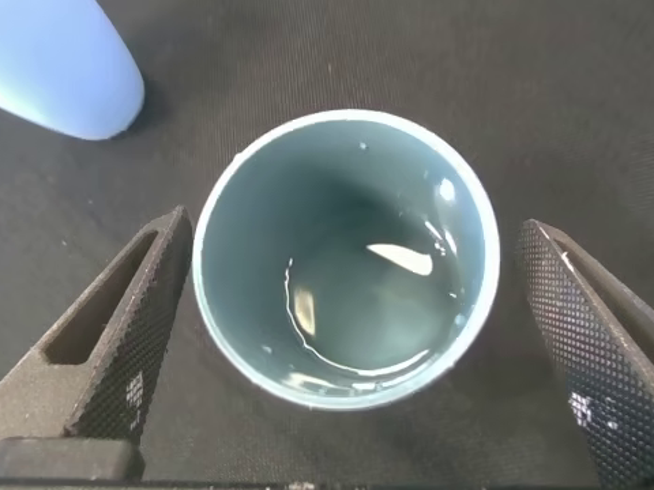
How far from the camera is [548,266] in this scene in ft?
0.377

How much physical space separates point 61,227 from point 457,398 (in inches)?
8.52

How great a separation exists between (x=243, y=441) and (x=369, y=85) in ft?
0.582

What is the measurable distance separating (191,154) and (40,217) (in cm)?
9.4

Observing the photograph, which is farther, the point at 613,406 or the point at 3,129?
the point at 3,129

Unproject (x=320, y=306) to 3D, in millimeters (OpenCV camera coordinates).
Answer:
(-3, 25, 179)

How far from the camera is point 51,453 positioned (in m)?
0.066

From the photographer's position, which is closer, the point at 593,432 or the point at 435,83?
the point at 593,432

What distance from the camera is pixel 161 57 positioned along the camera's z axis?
9.93 inches

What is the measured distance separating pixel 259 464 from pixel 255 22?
22.5 cm

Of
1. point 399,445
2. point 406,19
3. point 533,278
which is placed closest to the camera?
point 533,278

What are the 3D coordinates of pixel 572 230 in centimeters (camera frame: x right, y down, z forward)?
(10.3, -0.6, 18.5)

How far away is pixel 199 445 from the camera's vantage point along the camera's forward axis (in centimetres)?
19.2

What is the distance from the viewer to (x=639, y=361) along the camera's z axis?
8.3cm

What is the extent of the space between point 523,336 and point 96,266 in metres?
0.206

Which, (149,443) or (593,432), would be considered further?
(149,443)

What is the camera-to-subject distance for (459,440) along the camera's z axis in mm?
173

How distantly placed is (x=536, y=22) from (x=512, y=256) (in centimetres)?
11.8

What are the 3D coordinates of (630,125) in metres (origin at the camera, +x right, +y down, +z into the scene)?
(0.132, -0.052, 0.193)

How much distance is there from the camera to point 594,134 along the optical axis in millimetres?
194

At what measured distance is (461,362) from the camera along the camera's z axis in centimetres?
18.0

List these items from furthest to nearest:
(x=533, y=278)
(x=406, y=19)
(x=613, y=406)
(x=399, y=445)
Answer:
(x=406, y=19)
(x=399, y=445)
(x=533, y=278)
(x=613, y=406)

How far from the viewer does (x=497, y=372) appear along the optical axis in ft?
0.580
